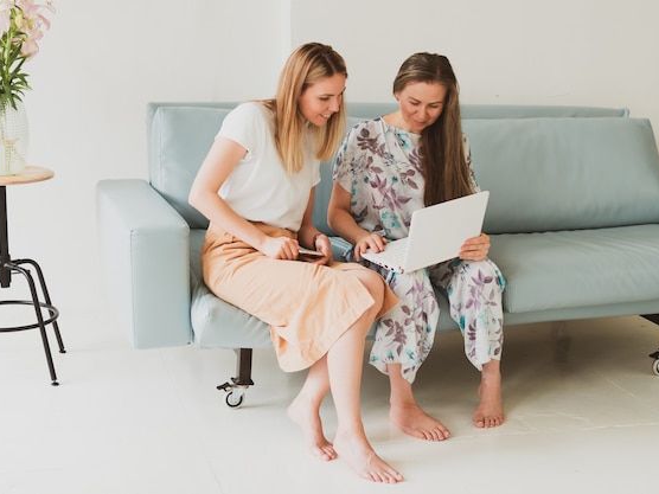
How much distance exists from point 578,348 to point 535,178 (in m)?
0.60

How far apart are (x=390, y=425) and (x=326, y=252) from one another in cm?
50

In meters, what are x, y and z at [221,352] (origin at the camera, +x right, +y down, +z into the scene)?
(-0.35, 0.35, 3.12)

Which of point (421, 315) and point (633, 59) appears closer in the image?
point (421, 315)

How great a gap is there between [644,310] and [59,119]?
204cm

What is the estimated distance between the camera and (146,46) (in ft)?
11.0

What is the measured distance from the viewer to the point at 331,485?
7.31 feet

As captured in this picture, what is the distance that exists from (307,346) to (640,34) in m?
2.26

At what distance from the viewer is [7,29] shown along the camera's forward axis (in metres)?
2.68

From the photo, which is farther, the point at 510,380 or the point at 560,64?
the point at 560,64

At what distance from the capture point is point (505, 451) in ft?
7.97

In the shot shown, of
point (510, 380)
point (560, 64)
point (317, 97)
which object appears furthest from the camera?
point (560, 64)

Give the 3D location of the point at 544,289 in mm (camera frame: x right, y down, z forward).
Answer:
(596, 118, 2637)

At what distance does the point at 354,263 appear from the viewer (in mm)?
2546

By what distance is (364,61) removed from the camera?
3470 millimetres

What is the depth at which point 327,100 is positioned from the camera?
244cm

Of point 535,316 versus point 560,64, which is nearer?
point 535,316

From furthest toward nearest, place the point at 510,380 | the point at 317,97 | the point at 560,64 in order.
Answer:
the point at 560,64
the point at 510,380
the point at 317,97

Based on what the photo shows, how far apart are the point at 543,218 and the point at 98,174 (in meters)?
1.56

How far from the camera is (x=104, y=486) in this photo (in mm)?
2193

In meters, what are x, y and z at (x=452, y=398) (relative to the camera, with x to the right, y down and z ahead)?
(0.36, 0.44, 2.78)

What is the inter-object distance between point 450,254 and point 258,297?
0.53 metres

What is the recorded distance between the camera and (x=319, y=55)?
7.88ft
